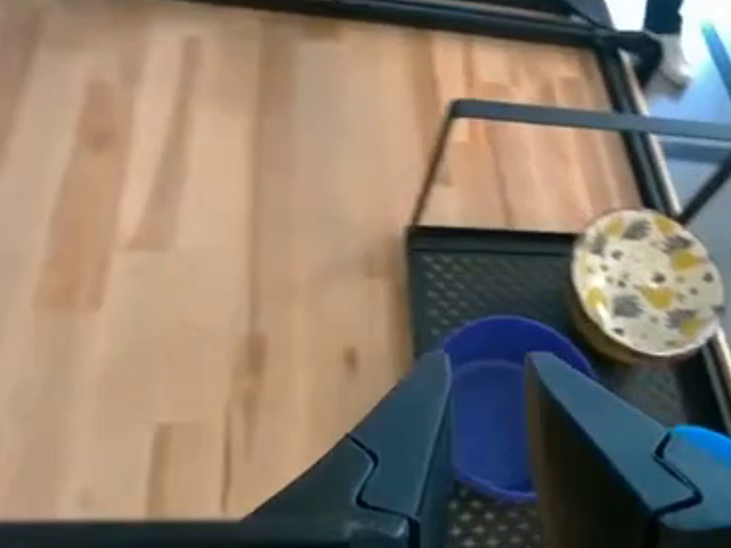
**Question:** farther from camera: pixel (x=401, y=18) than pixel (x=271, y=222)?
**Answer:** yes

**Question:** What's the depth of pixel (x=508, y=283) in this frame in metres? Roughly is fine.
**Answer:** 0.52 m

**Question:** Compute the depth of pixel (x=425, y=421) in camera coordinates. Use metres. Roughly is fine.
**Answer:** 0.08 m

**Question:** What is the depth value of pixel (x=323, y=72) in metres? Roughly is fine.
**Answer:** 0.62 m

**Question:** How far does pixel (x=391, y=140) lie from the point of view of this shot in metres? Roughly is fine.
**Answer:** 0.59 m

